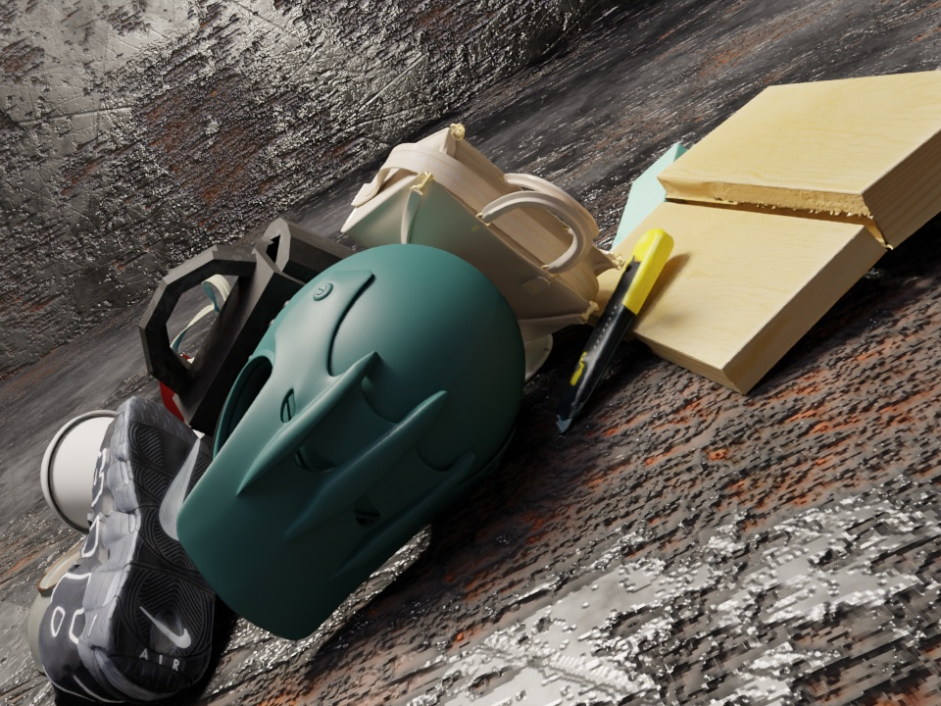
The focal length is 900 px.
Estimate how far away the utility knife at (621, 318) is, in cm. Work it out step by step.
Opposite edges: (663, 229), (561, 433)
Actual size across the view ≈ 16.3 cm
Size in pixels = √((663 - 561)² + (433 - 229)²) = 228 px
Distance = focal length × actual size / size in pixels = 900 × 16.3 / 228 = 64.3 cm
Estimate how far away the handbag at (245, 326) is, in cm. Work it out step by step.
Opposite edges: (320, 235), (180, 418)
Actual size across the view ≈ 19.4 cm
Size in pixels = √((320 - 180)² + (418 - 235)²) = 230 px
Distance = focal length × actual size / size in pixels = 900 × 19.4 / 230 = 75.9 cm
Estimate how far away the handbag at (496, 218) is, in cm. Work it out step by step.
Opposite edges: (367, 182), (594, 309)
Actual size across the view ≈ 19.6 cm
Size in pixels = √((594 - 367)² + (309 - 182)²) = 260 px
Distance = focal length × actual size / size in pixels = 900 × 19.6 / 260 = 67.8 cm
